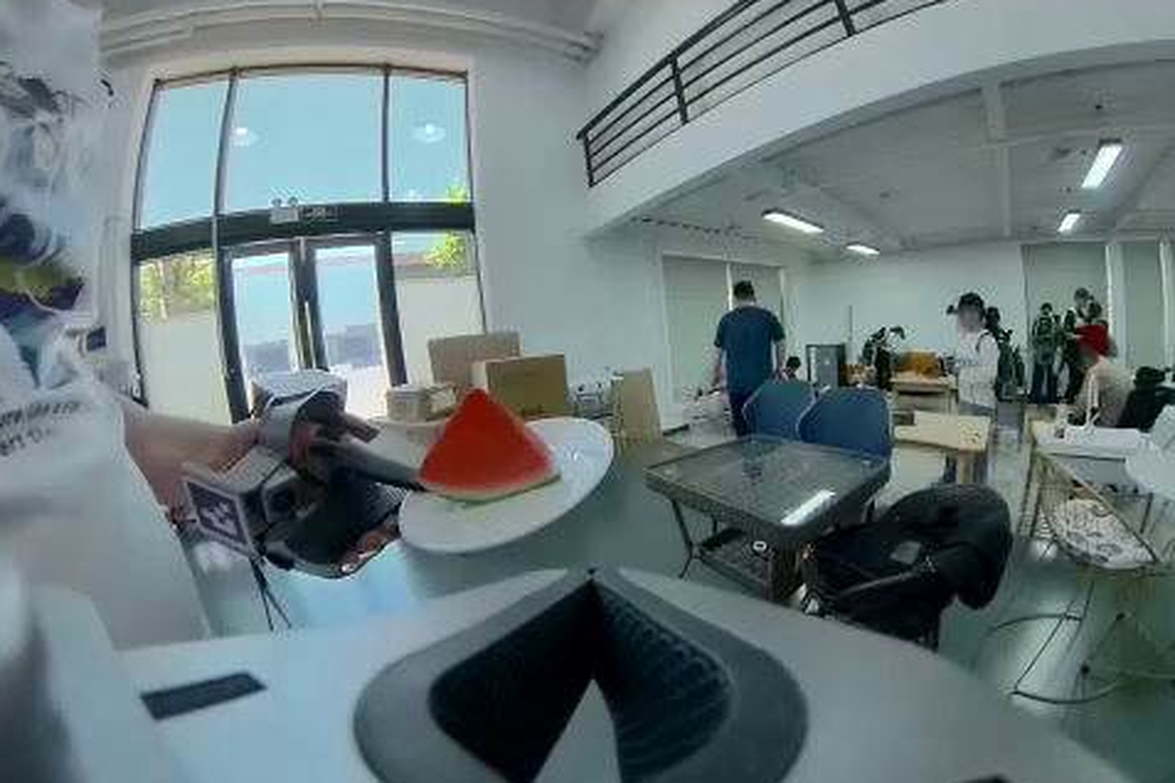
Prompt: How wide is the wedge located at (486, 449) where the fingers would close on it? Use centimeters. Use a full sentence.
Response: The true width of the wedge located at (486, 449) is 6.4 cm.

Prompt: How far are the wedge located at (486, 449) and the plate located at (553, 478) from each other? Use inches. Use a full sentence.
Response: As the crow flies, the wedge located at (486, 449) to the plate located at (553, 478) is 1.8 in.

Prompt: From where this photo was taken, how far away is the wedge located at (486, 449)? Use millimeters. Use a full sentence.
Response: From the viewpoint of this photo, the wedge located at (486, 449) is 228 mm away.

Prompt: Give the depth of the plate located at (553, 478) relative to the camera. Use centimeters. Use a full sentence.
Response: In this image, the depth of the plate located at (553, 478) is roughly 23.1 cm.

